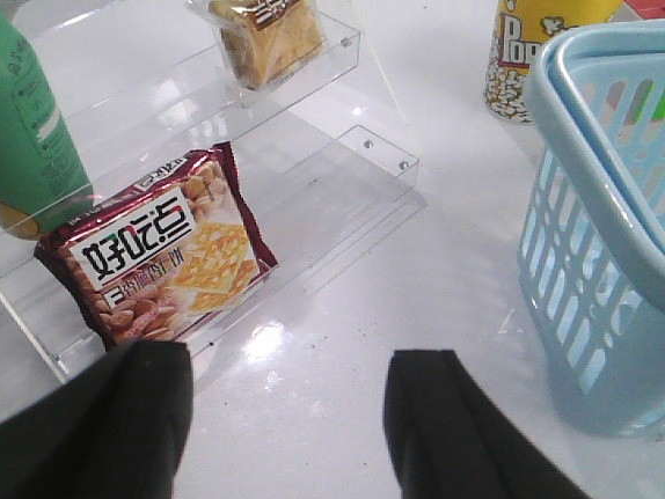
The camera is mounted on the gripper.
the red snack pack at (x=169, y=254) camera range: 39 cm
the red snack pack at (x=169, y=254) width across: 14 cm
